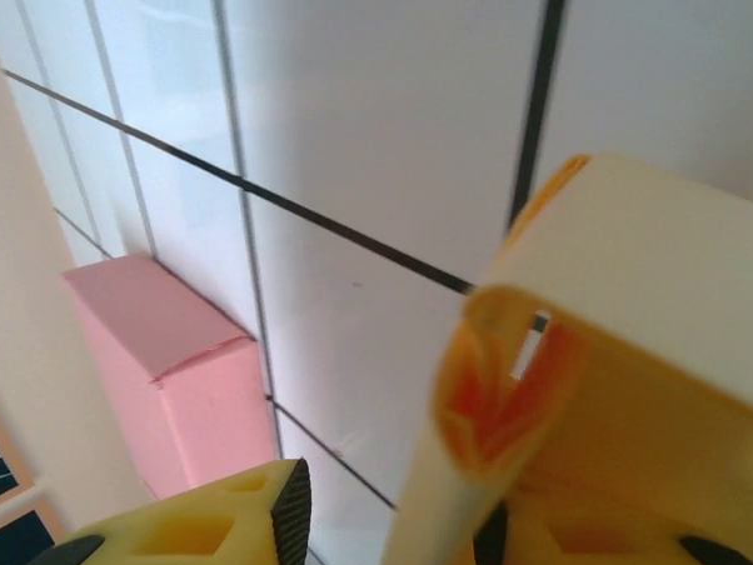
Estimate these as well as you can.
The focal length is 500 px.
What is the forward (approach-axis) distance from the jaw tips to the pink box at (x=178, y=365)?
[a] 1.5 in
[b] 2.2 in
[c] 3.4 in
[c]
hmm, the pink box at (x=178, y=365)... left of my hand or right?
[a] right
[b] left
[b]
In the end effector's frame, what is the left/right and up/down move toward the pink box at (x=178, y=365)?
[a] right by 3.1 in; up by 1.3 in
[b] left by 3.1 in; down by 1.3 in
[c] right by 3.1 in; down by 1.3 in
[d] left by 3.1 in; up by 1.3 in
[b]
